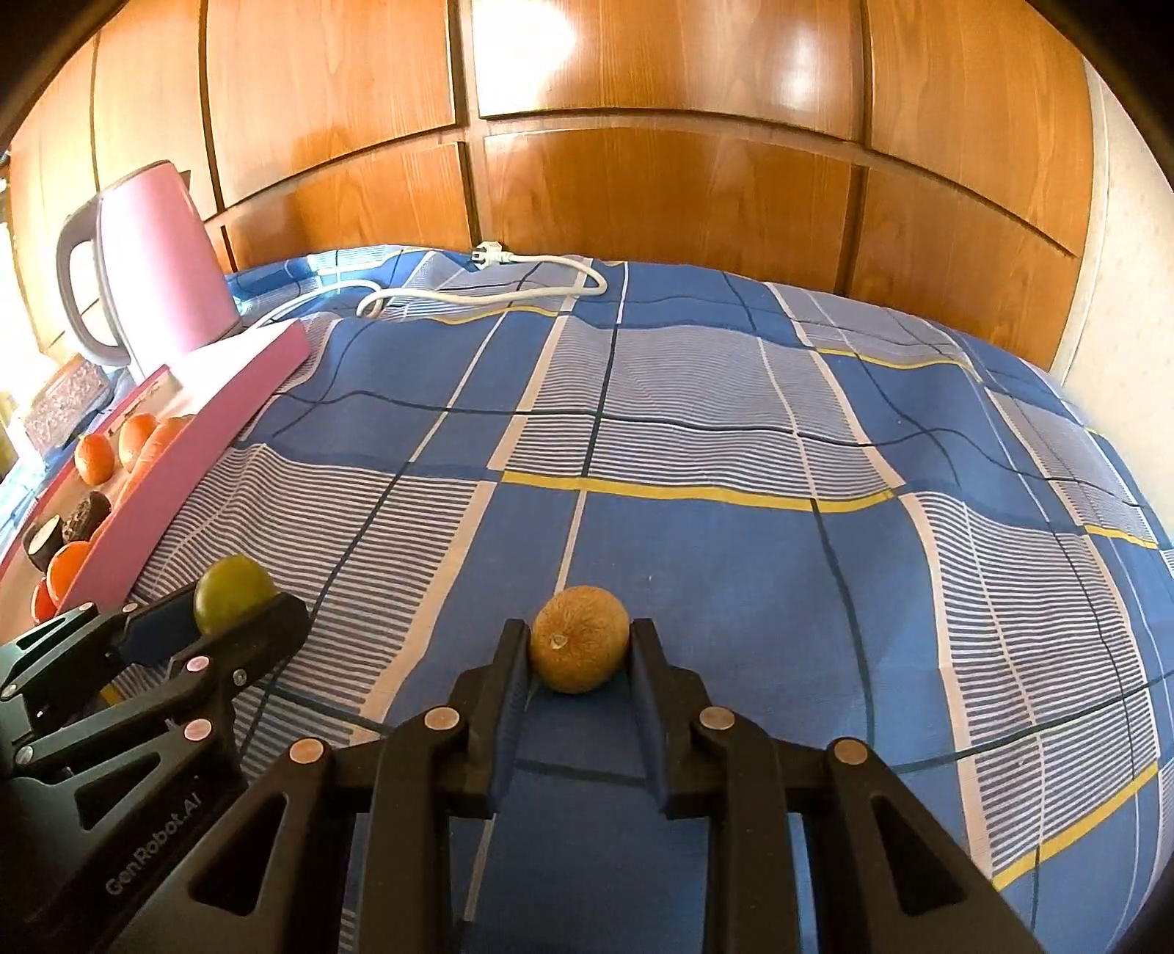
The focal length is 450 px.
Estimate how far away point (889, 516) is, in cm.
14.5
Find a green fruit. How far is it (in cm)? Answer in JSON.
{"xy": [231, 591], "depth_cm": 10.8}
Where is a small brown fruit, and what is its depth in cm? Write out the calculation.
Position in the image: (579, 646)
Edge pixels: (579, 585), (579, 693)
Span in the image = 693 - 585 = 108 px
Physical span ≈ 2.7 cm
Depth = focal length * physical span / span in the image = 450 * 2.7 / 108 = 11.2 cm
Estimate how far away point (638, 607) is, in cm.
13.0
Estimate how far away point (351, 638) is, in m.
0.122
